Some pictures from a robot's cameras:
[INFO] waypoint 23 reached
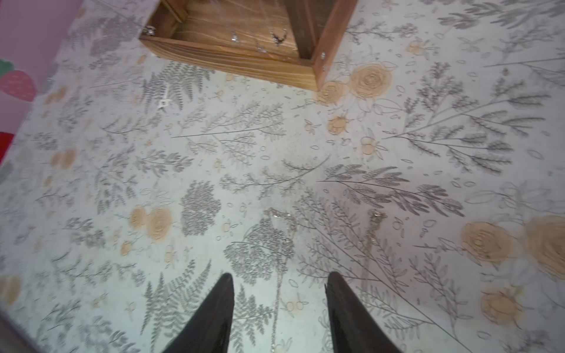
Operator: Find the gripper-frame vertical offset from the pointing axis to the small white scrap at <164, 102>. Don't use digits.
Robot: up: four centimetres
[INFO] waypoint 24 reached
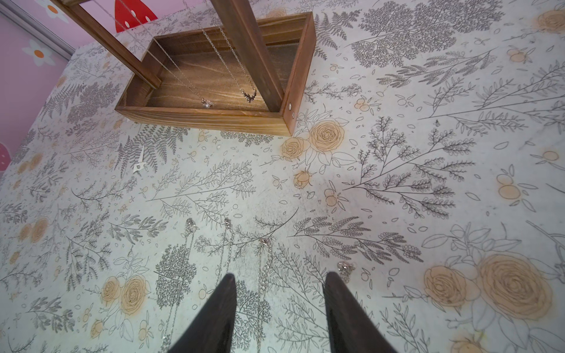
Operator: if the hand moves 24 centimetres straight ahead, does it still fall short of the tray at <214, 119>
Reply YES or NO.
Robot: NO
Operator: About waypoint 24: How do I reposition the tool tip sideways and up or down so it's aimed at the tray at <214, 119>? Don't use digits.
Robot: left: eight centimetres, up: four centimetres
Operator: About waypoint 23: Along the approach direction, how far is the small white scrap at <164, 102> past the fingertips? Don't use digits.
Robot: twenty-three centimetres
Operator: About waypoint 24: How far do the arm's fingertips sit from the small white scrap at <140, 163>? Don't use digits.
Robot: thirty centimetres
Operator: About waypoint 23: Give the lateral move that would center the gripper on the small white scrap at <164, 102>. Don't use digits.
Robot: left: sixteen centimetres
